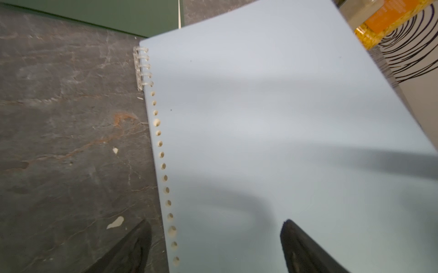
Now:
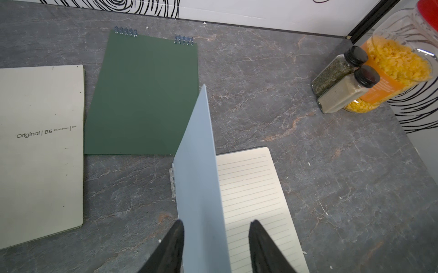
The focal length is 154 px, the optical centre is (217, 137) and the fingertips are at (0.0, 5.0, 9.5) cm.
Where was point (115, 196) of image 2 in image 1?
[26, 75]
